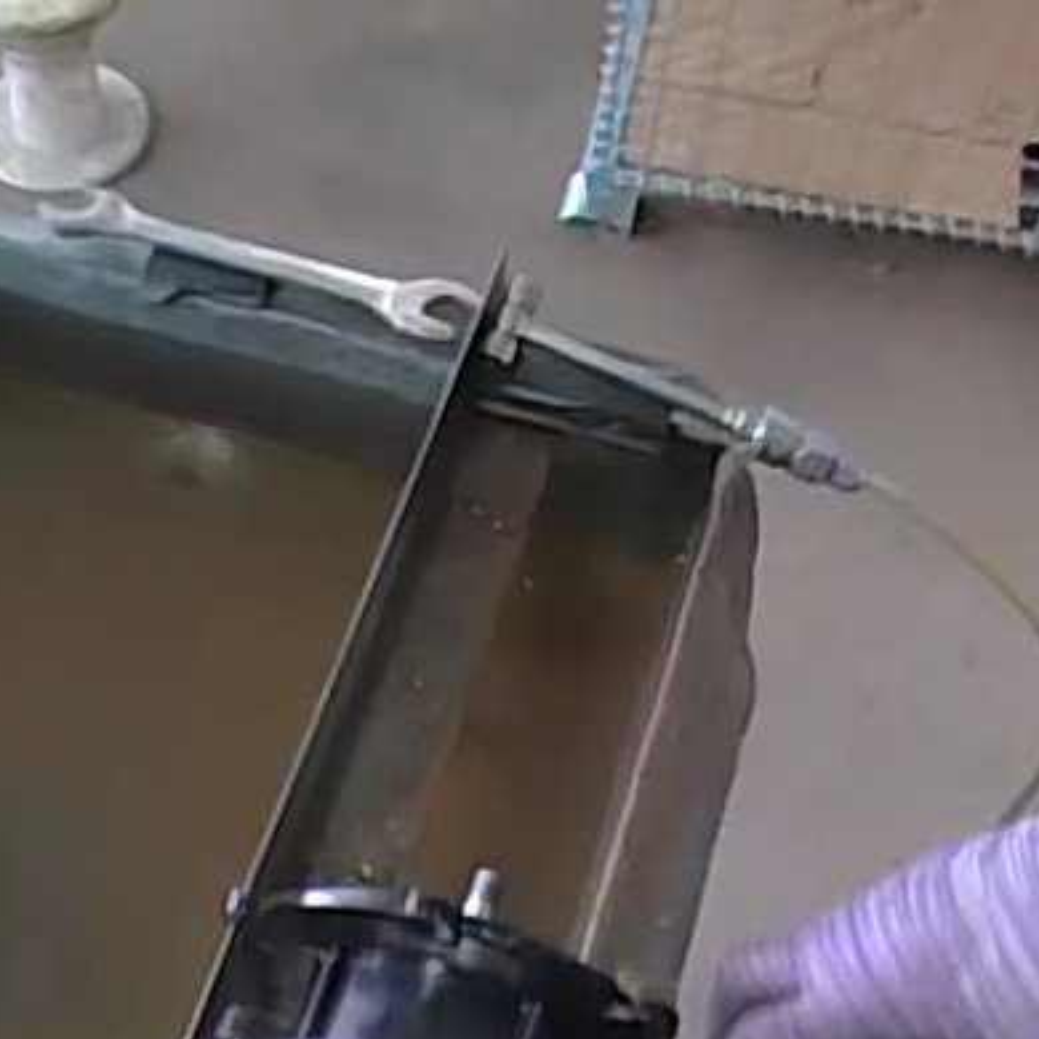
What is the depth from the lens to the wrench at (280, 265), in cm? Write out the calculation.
Opposite edges: (48, 198), (472, 309)
Real span across the view ≈ 21.1 cm
Span in pixels = √((472 − 48)² + (309 − 198)²) = 438 px
Focal length ≈ 1610 px
Distance from the camera = focal length × real span ÷ span in pixels = 1610 × 21.1 ÷ 438 = 77.6 cm
